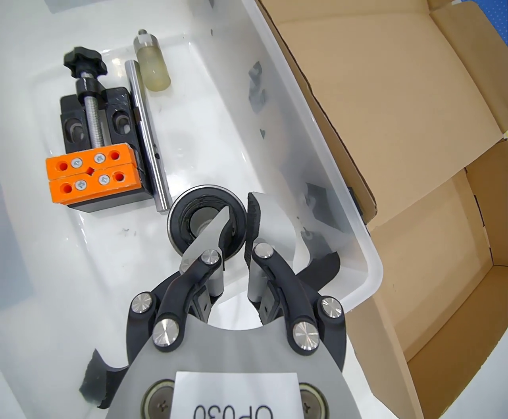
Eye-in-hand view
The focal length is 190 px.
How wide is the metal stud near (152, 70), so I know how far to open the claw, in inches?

about 1.0 inches

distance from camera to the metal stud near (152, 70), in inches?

about 7.1 inches

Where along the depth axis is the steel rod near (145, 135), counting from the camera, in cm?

about 17.9 centimetres

